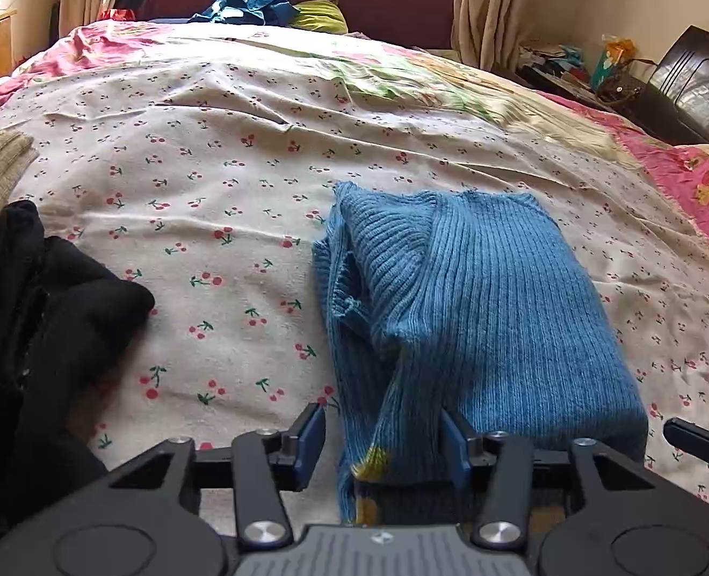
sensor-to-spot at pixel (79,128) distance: 0.337m
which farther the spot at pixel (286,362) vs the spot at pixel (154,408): The spot at pixel (286,362)
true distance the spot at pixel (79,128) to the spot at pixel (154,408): 0.358m
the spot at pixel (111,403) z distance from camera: 0.157m
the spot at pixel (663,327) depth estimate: 0.303m
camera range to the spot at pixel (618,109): 1.262m
